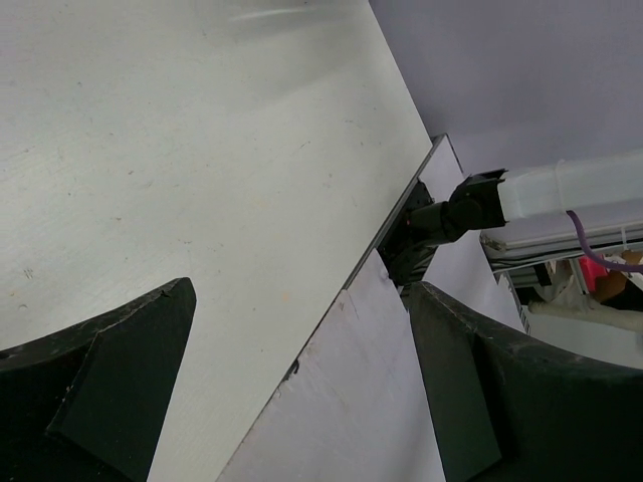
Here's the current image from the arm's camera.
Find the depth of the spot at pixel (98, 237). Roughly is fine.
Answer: It's about 27 cm away.
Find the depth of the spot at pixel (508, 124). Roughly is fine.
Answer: It's about 73 cm away.
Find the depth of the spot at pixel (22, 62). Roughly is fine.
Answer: It's about 25 cm away.
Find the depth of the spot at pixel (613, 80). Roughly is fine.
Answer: It's about 62 cm away.
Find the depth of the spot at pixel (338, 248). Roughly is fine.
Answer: It's about 47 cm away.
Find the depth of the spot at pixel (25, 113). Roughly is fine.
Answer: It's about 25 cm away.
